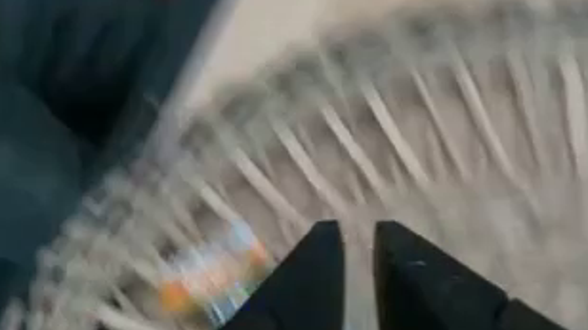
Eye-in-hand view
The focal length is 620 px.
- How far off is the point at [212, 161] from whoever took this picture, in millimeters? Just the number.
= 249
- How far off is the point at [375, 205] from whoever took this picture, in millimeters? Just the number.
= 220
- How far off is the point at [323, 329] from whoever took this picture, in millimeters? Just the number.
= 67
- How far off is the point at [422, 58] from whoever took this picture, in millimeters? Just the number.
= 240
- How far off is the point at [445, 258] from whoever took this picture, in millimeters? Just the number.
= 89
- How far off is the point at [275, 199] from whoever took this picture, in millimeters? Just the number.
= 228
